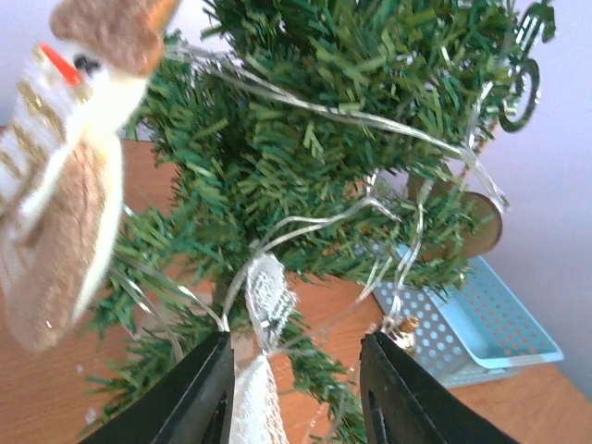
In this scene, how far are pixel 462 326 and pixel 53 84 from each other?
24.11 inches

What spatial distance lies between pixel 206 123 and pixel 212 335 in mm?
84

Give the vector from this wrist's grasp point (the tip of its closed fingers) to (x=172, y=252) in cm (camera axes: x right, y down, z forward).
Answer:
(-4.7, -2.4, 4.3)

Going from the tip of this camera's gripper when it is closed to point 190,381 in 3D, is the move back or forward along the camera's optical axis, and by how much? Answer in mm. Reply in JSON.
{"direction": "back", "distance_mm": 28}

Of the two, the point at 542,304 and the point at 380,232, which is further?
the point at 542,304

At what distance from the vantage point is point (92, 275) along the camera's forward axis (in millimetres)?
100

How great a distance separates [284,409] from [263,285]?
0.776 ft

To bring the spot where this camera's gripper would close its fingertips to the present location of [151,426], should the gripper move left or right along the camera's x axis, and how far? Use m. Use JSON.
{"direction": "left", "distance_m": 0.023}

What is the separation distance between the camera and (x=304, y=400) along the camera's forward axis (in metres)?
0.351

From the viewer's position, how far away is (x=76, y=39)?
8.8 centimetres

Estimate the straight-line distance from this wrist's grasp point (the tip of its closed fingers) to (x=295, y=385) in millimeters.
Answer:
111

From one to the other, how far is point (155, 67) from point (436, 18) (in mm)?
91

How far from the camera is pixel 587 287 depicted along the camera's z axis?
63.3cm

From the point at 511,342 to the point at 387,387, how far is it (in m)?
0.576

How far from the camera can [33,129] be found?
0.094 meters

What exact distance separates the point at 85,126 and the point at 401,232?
15.8cm

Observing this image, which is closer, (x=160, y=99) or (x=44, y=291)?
(x=44, y=291)

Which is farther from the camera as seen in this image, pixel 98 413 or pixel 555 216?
pixel 555 216

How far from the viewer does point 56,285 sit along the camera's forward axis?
93mm

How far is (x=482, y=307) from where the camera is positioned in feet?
1.904

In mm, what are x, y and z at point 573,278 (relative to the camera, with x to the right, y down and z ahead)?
(508, 101, 648)

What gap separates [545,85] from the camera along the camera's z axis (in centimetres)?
67.1

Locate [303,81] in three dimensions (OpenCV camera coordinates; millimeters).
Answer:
(4, -48, 122)

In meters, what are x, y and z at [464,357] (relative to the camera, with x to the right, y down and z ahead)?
(0.188, 0.147, 0.392)

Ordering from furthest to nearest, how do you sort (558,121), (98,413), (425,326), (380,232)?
(558,121) > (425,326) > (98,413) > (380,232)

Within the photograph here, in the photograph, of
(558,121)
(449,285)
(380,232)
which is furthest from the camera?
(558,121)

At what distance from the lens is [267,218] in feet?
0.611
